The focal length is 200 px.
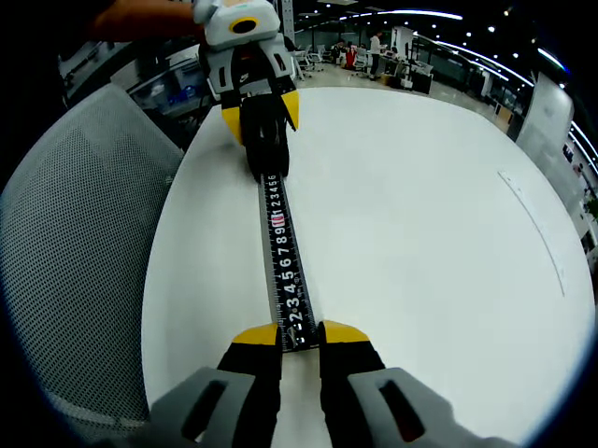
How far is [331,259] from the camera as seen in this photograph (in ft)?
0.52

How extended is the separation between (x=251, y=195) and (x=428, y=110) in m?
0.55

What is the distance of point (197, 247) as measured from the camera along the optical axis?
16.9cm

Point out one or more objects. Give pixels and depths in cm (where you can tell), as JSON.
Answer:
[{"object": "white power strip", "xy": [533, 225]}, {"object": "black tape measure case", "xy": [263, 131], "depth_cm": 17.4}]

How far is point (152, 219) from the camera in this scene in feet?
0.70

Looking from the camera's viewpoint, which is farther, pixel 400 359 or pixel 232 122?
pixel 232 122

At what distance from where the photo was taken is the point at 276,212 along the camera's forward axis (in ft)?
0.57

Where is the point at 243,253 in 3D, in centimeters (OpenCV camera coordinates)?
(-5.0, 2.0, 16.4)

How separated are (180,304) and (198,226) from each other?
0.272 feet

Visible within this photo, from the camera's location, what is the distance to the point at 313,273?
0.494 ft

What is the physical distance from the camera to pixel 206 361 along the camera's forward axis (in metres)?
0.11

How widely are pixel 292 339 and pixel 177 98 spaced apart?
4.535 ft

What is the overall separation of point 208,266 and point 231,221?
0.05 meters

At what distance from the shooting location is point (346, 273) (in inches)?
5.89

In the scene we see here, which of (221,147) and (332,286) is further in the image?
(221,147)

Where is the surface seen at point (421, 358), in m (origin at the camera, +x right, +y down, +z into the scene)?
(0.089, 0.095, 0.103)

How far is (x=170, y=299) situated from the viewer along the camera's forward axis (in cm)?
13.9

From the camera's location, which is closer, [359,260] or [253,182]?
[359,260]
